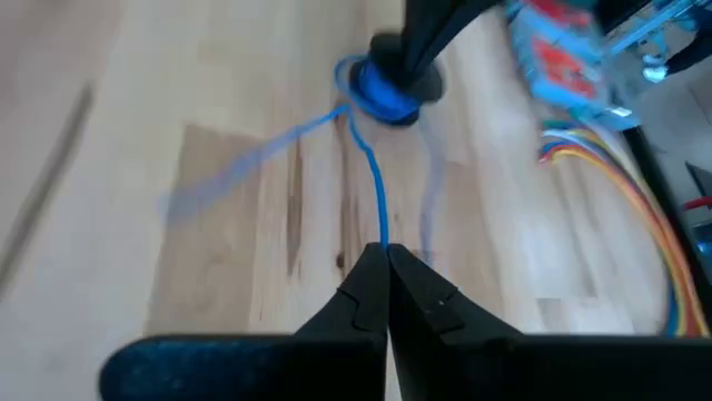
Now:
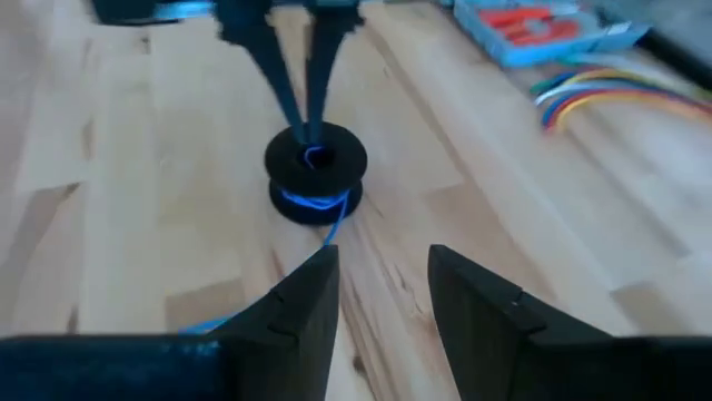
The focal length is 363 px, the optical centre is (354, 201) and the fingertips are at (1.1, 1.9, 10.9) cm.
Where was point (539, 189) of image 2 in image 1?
[519, 201]
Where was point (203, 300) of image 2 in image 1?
[223, 145]
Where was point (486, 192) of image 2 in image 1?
[482, 183]
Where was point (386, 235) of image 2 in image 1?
[396, 172]
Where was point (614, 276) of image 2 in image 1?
[544, 289]
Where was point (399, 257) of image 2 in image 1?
[400, 194]
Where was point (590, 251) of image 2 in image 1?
[535, 264]
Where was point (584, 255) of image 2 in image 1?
[530, 265]
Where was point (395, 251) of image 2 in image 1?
[398, 187]
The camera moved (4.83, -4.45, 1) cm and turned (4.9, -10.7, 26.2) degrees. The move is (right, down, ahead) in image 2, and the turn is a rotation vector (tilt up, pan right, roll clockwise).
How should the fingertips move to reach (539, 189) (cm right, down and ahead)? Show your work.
Match in image 1: (519, 201)
Lens distortion: small
Corrected for the turn = (519, 201) rotated by (-4.9, 10.7, -26.2) degrees = (594, 136)
Disparity in x = 594 - 539 = 55 px
Pixels from centre = 594 - 354 = 240 px
Depth = (focal length * move right - pixels from centre * move ahead) / disparity = (363 * 4.83 - 240 * 1) / 55 = (1753.29 - 240) / 55 = 1513.29 / 55 = 27.5 cm
Right of the camera = (x - centre x) * depth / focal length = (539 - 354) * 27.5 / 363 = 14.0 cm
Down from the camera = (y - centre y) * depth / focal length = (189 - 201) * 27.5 / 363 = -0.9 cm
Offset = (right, down, depth) - fingertips = (14.0, -0.9, 27.5) - (1.1, 1.9, 10.9) = (12.9, -2.8, 16.6) cm
Between the fingers? no
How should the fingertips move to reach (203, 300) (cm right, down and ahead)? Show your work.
Match in image 1: (223, 145)
Lens distortion: small
Corrected for the turn = (223, 145) rotated by (-4.9, 10.7, -26.2) degrees = (290, 223)
Disparity in x = 290 - 203 = 87 px
Pixels from centre = 290 - 354 = -64 px
Depth = (focal length * move right - pixels from centre * move ahead) / disparity = (363 * 4.83 - (-64) * 1) / 87 = (1753.29 - (-64)) / 87 = 1817.29 / 87 = 20.9 cm
Right of the camera = (x - centre x) * depth / focal length = (203 - 354) * 20.9 / 363 = -8.7 cm
Down from the camera = (y - centre y) * depth / focal length = (300 - 201) * 20.9 / 363 = 5.7 cm
Offset = (right, down, depth) - fingertips = (-8.7, 5.7, 20.9) - (1.1, 1.9, 10.9) = (-9.8, 3.8, 10.0) cm
Between the fingers? no
